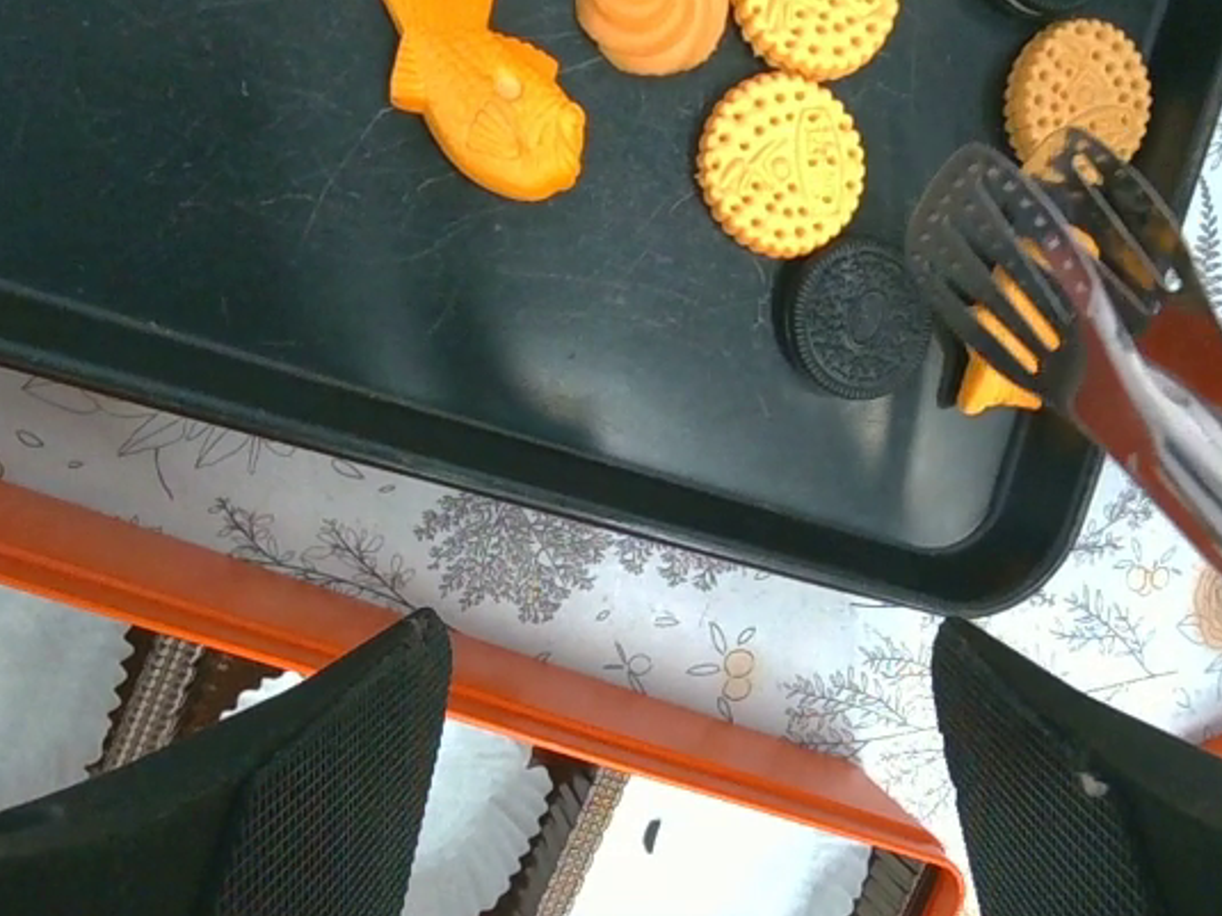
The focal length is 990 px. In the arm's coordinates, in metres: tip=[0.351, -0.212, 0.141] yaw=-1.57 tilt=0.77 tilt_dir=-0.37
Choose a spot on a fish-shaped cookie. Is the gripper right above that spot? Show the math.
Fish-shaped cookie: pixel (478, 113)
Where the gripper would land: (559, 515)
Error right in the image ~ -0.017 m
Error up in the image ~ 0.098 m
Image right, in the arm's axes = (cos(yaw), sin(yaw)) = (cos(-1.57), sin(-1.57)) = (0.001, -1.000)
Image up, in the arm's axes = (-sin(yaw), cos(yaw)) = (1.000, 0.001)
Move = error right * image right + error up * image up = -0.017 * (0.001, -1.000) + 0.098 * (1.000, 0.001) = (0.098, 0.017) m
New position = tip + move = (0.351, -0.212) + (0.098, 0.017) = (0.449, -0.195) m
Distance to move = sqrt(0.098**2 + 0.017**2) = 0.099 m
Lined up (within 0.02 m)? 0.099 >= 0.02, so no
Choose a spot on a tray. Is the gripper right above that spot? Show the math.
Tray: pixel (193, 247)
Where the gripper would land: (559, 515)
Error right in the image ~ -0.084 m
Error up in the image ~ 0.066 m
Image right, in the arm's axes = (cos(yaw), sin(yaw)) = (cos(-1.57), sin(-1.57)) = (0.001, -1.000)
Image up, in the arm's axes = (-sin(yaw), cos(yaw)) = (1.000, 0.001)
Move = error right * image right + error up * image up = -0.084 * (0.001, -1.000) + 0.066 * (1.000, 0.001) = (0.066, 0.084) m
New position = tip + move = (0.351, -0.212) + (0.066, 0.084) = (0.417, -0.128) m
Distance to move = sqrt(0.066**2 + 0.084**2) = 0.107 m
Lined up (within 0.02 m)? 0.107 >= 0.02, so no
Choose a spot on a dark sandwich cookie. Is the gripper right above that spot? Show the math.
Dark sandwich cookie: pixel (857, 316)
Where the gripper would land: (559, 515)
Error right in the image ~ 0.093 m
Error up in the image ~ 0.052 m
Image right, in the arm's axes = (cos(yaw), sin(yaw)) = (cos(-1.57), sin(-1.57)) = (0.001, -1.000)
Image up, in the arm's axes = (-sin(yaw), cos(yaw)) = (1.000, 0.001)
Move = error right * image right + error up * image up = 0.093 * (0.001, -1.000) + 0.052 * (1.000, 0.001) = (0.052, -0.093) m
New position = tip + move = (0.351, -0.212) + (0.052, -0.093) = (0.403, -0.305) m
Distance to move = sqrt(0.052**2 + (-0.093)**2) = 0.107 m
Lined up (within 0.02 m)? 0.107 >= 0.02, so no
